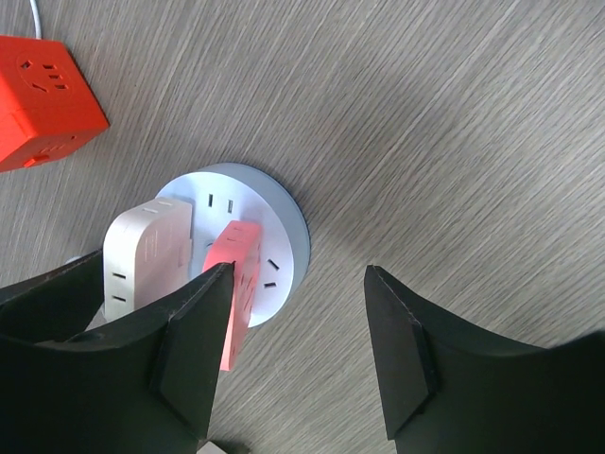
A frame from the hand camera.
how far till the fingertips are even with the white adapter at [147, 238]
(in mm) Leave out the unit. 21
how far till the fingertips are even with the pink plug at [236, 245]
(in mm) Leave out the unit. 18
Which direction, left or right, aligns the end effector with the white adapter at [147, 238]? left
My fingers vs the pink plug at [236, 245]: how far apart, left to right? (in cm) 2.8 left
